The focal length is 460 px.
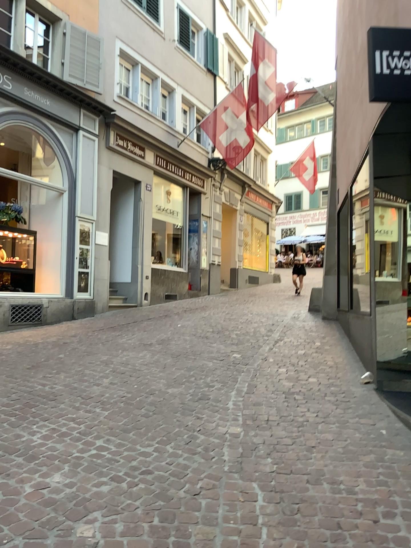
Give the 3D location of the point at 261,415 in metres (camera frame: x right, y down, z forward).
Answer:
(0.45, 1.18, 3.66)

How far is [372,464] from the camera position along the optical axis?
2812 millimetres

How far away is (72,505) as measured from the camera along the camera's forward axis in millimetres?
2242

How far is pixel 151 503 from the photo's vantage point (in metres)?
2.33

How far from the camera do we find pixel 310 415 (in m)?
3.63

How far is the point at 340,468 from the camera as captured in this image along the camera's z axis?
276 centimetres

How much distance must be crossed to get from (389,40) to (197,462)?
2.84m

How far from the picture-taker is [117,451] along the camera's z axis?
285cm

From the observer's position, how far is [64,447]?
2.86 meters

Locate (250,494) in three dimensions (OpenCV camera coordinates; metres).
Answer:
(0.25, 1.23, 2.48)

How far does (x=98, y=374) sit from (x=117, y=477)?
2156mm

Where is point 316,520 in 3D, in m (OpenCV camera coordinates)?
(0.56, 1.25, 2.26)

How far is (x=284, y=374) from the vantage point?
484 cm

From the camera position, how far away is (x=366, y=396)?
4113mm
